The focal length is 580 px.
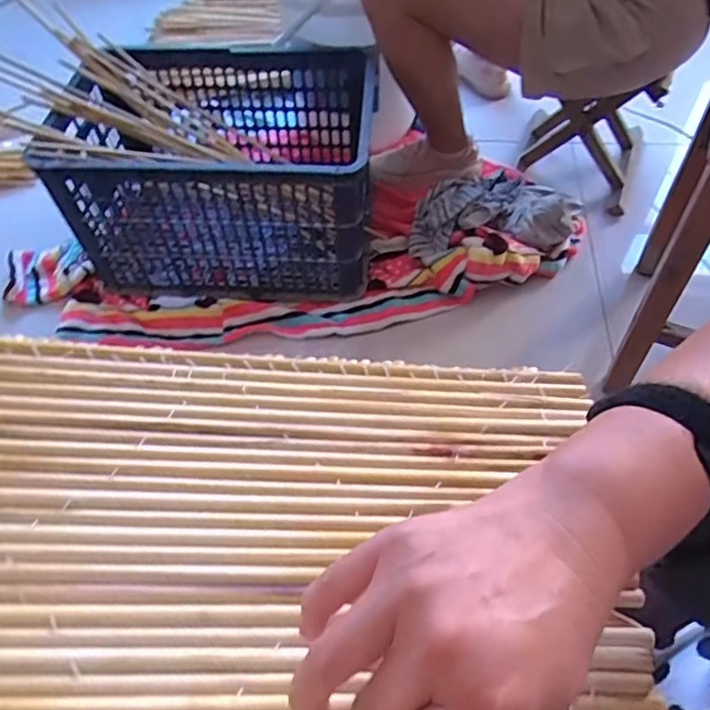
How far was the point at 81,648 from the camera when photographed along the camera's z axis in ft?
0.892

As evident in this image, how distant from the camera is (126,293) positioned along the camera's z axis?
1.016 m

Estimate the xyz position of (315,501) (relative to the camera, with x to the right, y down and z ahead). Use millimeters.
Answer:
(-22, 82, 325)

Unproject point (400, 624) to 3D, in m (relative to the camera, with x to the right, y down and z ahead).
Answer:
(0.016, 0.093, 0.199)

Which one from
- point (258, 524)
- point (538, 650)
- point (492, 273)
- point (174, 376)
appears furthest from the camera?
point (492, 273)

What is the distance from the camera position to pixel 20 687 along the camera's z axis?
261 mm

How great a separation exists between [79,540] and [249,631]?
3.88 inches

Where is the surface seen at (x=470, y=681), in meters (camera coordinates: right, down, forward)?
(0.036, 0.101, 0.180)

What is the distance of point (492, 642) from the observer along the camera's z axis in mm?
187

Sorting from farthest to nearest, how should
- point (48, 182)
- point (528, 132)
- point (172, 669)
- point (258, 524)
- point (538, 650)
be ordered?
1. point (528, 132)
2. point (48, 182)
3. point (258, 524)
4. point (172, 669)
5. point (538, 650)

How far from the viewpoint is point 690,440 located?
0.244 m

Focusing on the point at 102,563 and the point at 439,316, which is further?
the point at 439,316

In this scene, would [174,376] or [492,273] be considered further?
[492,273]

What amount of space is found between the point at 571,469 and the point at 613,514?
24mm

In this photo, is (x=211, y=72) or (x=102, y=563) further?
(x=211, y=72)

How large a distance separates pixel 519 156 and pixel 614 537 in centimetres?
107.1

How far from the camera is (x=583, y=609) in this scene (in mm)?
205

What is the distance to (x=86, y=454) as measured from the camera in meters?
0.320

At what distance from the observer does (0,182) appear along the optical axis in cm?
122.8

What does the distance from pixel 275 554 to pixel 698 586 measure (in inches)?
8.00

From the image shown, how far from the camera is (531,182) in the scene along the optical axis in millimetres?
1099

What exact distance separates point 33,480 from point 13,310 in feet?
2.857

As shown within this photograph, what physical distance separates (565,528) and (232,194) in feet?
2.441
